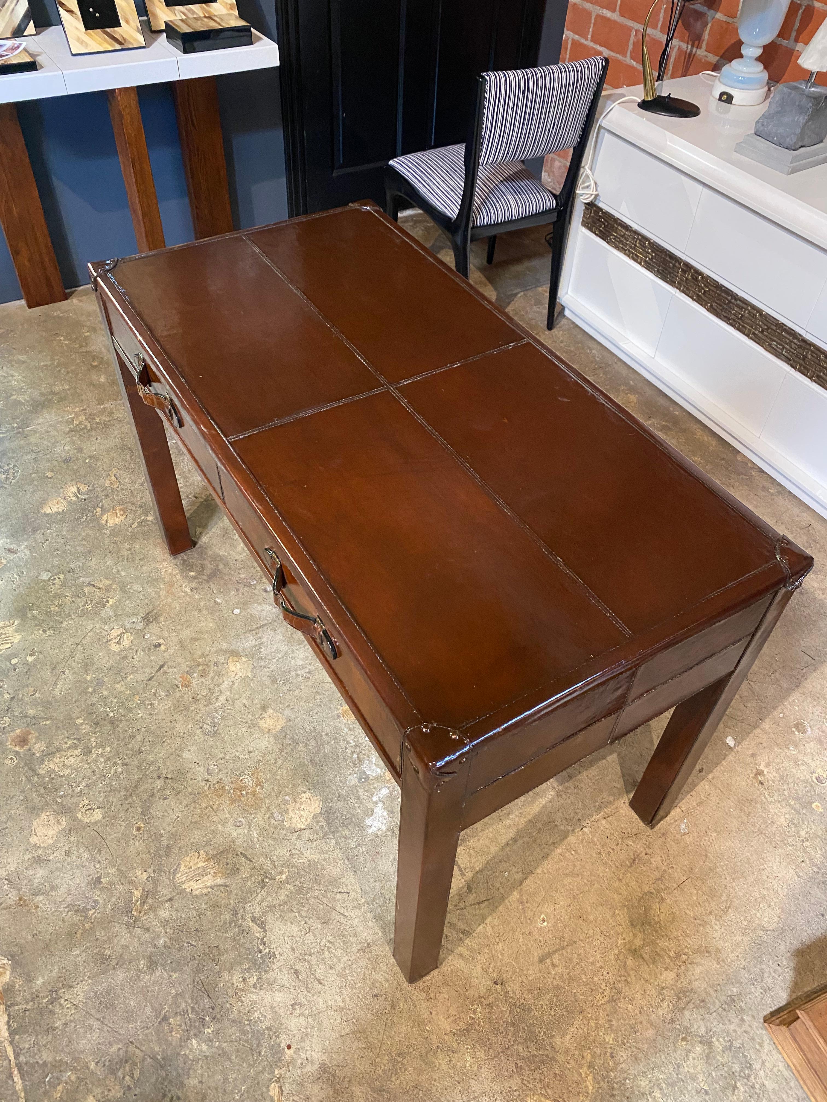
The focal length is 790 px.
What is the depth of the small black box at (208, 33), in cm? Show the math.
Opposite edges: (166, 36), (251, 28)
True size ~ 25.6 cm
Size in pixels = sqrt((251 - 166)**2 + (36 - 28)**2) = 85 px
Distance = focal length * true size / size in pixels = 790 * 25.6 / 85 = 237.9 cm
